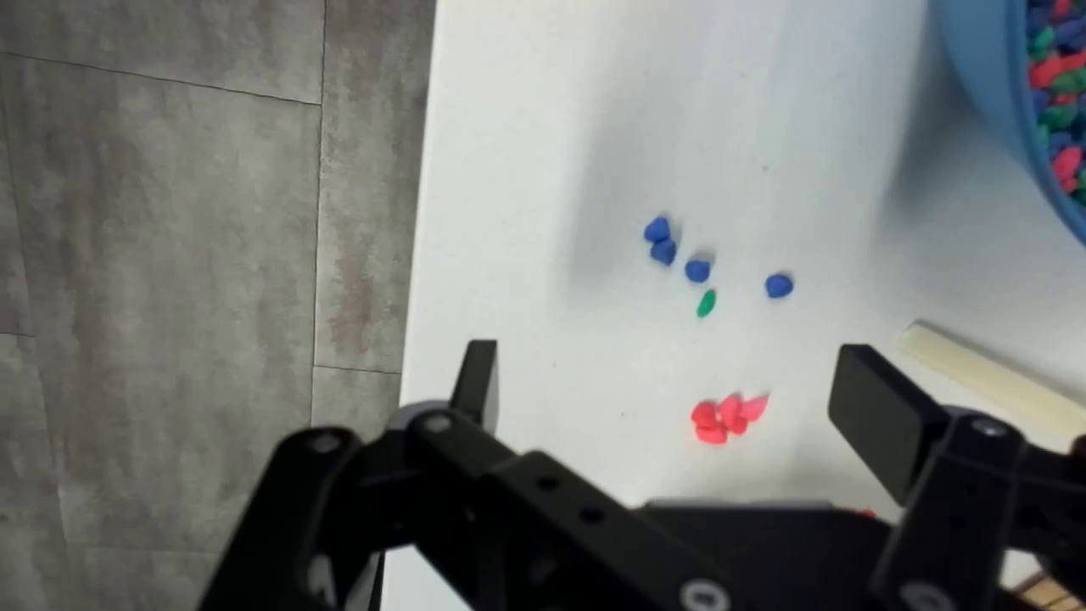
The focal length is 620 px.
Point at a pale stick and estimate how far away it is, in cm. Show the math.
Pixel: (985, 374)
Endpoints: (986, 398), (1005, 360)
Size in the image = sqrt((1005 - 986)^2 + (398 - 360)^2) = 42 px
Real size: about 1.6 cm
Distance from the camera = focal length * real size / size in the image = 620 * 1.6 / 42 = 23.6 cm
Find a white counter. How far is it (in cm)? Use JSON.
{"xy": [527, 170], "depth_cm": 19.0}
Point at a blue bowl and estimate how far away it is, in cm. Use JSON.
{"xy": [988, 76], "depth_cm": 14.2}
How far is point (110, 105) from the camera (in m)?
0.941
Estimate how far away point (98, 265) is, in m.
1.030
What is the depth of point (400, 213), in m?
1.047
